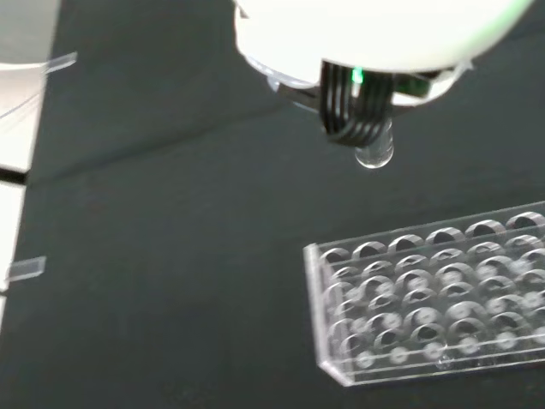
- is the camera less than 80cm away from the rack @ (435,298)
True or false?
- True
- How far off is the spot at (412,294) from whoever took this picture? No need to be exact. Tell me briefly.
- It's about 38cm away.
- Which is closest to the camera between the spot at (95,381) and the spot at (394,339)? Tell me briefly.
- The spot at (394,339) is nearer the lens.
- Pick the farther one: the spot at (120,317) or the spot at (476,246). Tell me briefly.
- The spot at (120,317) sits farther back.
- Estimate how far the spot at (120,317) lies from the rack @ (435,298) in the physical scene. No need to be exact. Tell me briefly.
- About 27cm.
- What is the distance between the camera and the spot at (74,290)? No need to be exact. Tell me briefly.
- It's roughly 49cm from the lens.
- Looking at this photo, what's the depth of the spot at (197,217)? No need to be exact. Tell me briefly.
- It's roughly 49cm from the lens.
